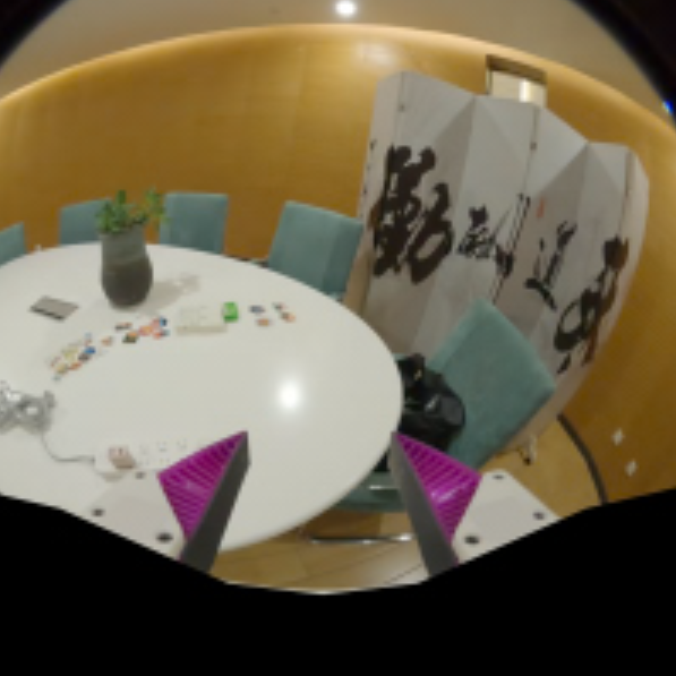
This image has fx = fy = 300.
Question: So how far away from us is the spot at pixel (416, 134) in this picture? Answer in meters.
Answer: approximately 1.161 m

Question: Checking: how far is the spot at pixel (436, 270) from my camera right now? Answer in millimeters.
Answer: approximately 1687 mm

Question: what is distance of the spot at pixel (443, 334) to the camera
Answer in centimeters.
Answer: approximately 173.0 cm

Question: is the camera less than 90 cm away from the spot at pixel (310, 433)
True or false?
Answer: true

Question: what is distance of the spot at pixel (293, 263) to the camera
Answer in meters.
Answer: approximately 1.541 m

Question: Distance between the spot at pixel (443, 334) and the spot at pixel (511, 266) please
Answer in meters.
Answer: approximately 0.622 m

